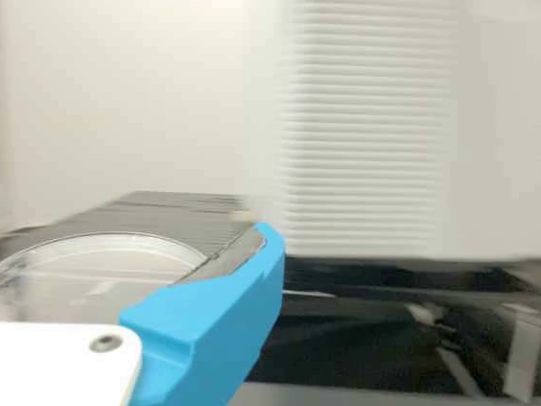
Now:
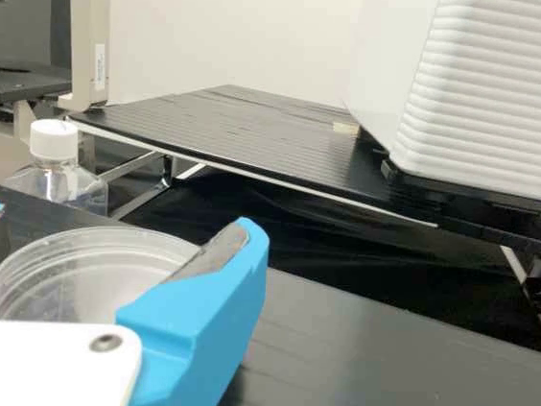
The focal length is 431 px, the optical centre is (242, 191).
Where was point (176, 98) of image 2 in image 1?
[80, 216]
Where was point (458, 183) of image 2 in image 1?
[331, 257]
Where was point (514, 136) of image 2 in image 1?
[361, 211]
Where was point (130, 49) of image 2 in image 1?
[31, 172]
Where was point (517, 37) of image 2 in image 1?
[340, 136]
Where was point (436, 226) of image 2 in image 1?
[329, 295]
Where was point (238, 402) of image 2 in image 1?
out of view
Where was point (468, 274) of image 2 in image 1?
[382, 326]
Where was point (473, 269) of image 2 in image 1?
[386, 321]
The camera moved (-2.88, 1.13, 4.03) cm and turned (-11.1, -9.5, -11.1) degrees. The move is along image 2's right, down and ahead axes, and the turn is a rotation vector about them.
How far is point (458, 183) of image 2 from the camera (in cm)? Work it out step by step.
Match in image 1: (331, 257)
Lens distortion: small
Without the rotation = (331, 257) rotated by (11.1, 9.5, 11.1) degrees = (400, 198)
Parallax in x = 400 − 458 = -58 px
Pixels from centre = 400 − 242 = 158 px
Depth = (focal length × move right − pixels from centre × move ahead) ÷ parallax = (431 × (-2.88) − 158 × 4.03) ÷ (-58) = (-1241.28 − 636.74) ÷ (-58) = -1878.02 ÷ (-58) = 32.4 cm
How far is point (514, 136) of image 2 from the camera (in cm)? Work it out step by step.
Match in image 1: (361, 211)
Lens distortion: small
Without the rotation = (361, 211) rotated by (11.1, 9.5, 11.1) degrees = (445, 158)
Parallax in x = 445 − 514 = -69 px
Pixels from centre = 445 − 242 = 203 px
Depth = (focal length × move right − pixels from centre × move ahead) ÷ parallax = (431 × (-2.88) − 203 × 4.03) ÷ (-69) = (-1241.28 − 818.09) ÷ (-69) = -2059.37 ÷ (-69) = 29.8 cm
